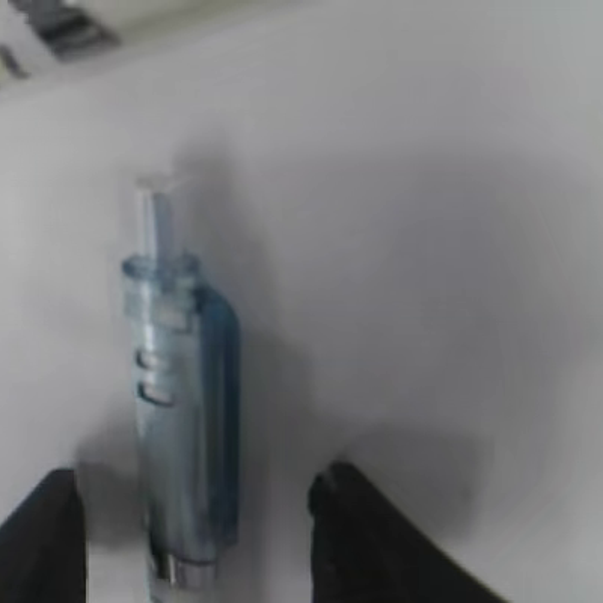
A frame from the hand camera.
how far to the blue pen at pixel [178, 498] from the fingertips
approx. 12 millimetres

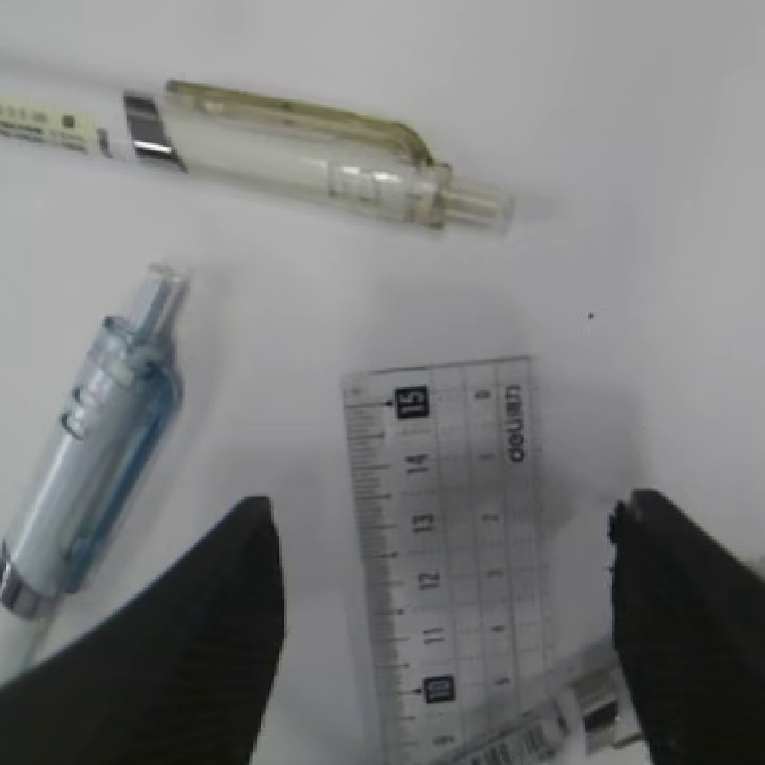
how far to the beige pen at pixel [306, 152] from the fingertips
approx. 61 millimetres

